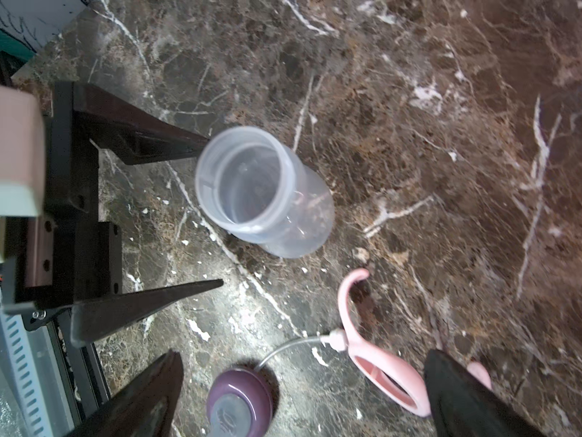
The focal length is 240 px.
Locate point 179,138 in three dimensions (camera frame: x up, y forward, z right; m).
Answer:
(0.052, 0.176, -0.078)

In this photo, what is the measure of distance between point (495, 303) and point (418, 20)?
26.7 cm

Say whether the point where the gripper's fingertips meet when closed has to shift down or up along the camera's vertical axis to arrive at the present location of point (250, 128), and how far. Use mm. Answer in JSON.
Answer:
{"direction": "up", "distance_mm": 97}

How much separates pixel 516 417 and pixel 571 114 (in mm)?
272

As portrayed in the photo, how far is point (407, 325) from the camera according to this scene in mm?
220

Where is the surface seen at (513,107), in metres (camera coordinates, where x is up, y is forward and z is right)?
(0.094, 0.220, 0.204)

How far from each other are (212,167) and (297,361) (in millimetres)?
197

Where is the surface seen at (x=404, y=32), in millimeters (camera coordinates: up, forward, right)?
(178, 254, 118)

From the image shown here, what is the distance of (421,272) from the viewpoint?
0.222 meters

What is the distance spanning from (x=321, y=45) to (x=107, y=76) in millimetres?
299

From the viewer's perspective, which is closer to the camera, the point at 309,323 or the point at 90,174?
the point at 90,174

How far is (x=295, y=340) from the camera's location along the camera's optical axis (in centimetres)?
24.2

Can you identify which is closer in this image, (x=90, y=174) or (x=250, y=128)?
(x=250, y=128)

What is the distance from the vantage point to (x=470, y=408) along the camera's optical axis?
2.61 inches

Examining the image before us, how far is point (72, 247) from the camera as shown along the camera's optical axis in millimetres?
149

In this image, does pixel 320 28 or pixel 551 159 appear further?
pixel 320 28

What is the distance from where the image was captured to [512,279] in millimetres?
204

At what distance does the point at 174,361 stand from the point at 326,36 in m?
0.313

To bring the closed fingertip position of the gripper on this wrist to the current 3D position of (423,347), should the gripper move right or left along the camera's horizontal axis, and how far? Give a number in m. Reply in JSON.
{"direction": "right", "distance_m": 0.116}

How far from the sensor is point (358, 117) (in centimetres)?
25.5

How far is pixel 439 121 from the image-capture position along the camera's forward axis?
235 millimetres

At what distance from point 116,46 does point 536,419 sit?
60.4 cm

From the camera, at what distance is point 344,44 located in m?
0.269

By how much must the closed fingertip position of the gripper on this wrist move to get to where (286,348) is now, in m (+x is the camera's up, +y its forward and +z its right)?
(-0.070, 0.152, -0.008)

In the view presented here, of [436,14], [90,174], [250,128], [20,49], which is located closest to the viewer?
[250,128]

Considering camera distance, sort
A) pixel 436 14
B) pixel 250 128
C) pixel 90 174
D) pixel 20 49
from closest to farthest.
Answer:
pixel 250 128, pixel 90 174, pixel 436 14, pixel 20 49

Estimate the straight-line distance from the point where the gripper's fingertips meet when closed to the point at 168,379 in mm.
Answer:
47
